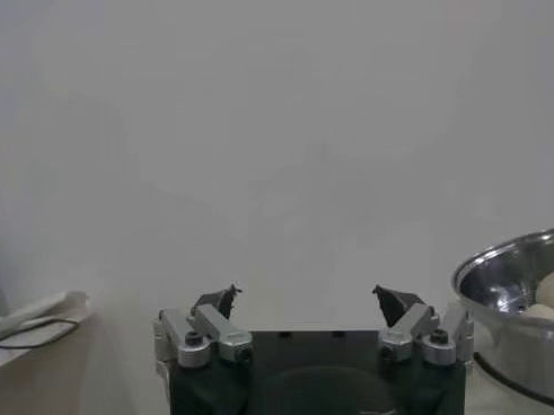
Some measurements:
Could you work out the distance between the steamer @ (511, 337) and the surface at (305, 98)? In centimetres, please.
48.7

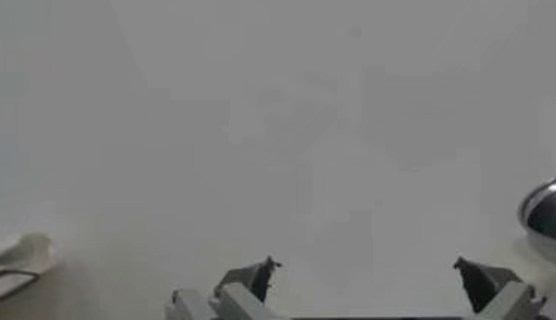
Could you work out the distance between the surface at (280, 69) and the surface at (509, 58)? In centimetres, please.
31.2

